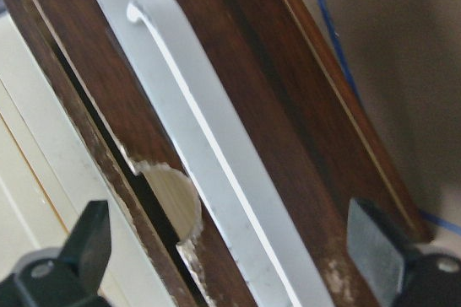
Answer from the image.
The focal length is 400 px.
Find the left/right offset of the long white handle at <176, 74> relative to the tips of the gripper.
Left by 2.0 centimeters.
